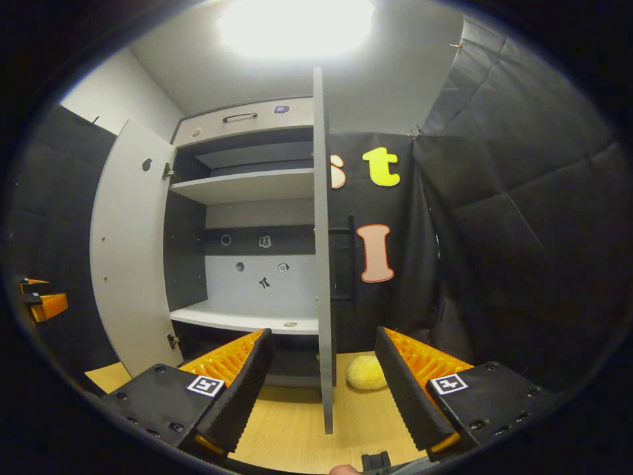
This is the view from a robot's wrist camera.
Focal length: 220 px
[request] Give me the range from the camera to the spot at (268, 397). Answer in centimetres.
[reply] 51.8 cm.
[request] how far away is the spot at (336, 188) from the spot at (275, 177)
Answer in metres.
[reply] 0.644 m.
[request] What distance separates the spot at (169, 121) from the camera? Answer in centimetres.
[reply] 163.7 cm.
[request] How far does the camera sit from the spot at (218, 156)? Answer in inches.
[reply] 27.1 in.
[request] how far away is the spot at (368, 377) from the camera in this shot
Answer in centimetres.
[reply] 54.9 cm.
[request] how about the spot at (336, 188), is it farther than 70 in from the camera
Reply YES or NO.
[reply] NO.
